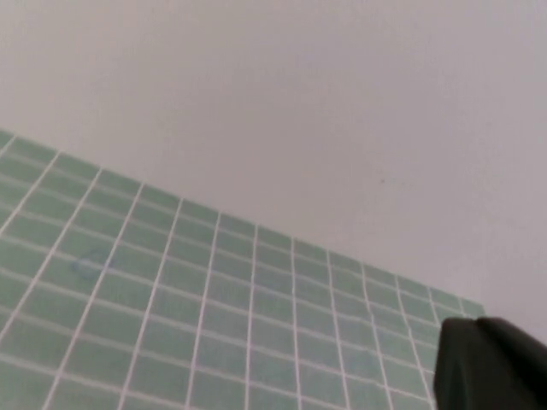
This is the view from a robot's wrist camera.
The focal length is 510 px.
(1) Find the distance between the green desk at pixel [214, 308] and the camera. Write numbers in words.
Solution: Four hundred ninety-eight millimetres
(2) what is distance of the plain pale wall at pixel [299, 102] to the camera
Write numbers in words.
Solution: Five hundred forty-one millimetres
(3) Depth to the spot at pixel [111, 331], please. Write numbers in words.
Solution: Four hundred twenty-eight millimetres
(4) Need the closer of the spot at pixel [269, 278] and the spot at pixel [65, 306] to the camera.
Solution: The spot at pixel [65, 306]
